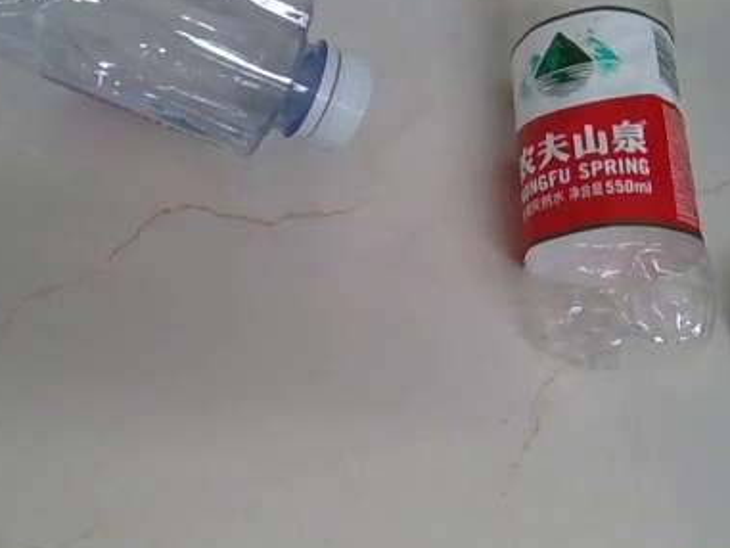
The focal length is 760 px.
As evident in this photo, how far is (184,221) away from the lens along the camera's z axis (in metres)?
0.246

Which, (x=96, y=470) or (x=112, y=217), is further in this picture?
(x=112, y=217)

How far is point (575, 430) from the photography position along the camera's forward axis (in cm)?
29.7

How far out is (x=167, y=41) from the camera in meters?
0.221

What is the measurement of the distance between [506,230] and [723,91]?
188 mm

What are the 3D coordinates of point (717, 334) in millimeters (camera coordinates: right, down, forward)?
(157, 28, 355)

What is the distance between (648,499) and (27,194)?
0.835 ft

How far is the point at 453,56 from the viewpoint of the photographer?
33.4cm

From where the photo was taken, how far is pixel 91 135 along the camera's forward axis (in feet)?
0.787

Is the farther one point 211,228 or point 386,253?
point 386,253

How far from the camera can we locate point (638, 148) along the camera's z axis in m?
0.280

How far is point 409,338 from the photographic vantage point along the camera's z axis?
0.274 m

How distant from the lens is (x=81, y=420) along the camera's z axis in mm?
208

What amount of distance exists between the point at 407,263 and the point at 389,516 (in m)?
0.092

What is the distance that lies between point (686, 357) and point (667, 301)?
8.3 cm

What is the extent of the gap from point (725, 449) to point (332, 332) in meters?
0.187

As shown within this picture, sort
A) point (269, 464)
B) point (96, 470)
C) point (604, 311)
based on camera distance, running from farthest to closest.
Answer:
point (604, 311), point (269, 464), point (96, 470)

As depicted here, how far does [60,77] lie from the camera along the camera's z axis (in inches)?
8.77

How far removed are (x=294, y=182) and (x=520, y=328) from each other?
105 millimetres

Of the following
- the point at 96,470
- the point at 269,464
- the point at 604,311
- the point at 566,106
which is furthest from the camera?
the point at 566,106

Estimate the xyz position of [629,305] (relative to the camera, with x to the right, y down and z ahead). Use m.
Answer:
(0.089, 0.011, 0.268)

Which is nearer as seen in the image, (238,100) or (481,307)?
(238,100)

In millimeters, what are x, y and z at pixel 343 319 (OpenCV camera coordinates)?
(-8, 16, 263)
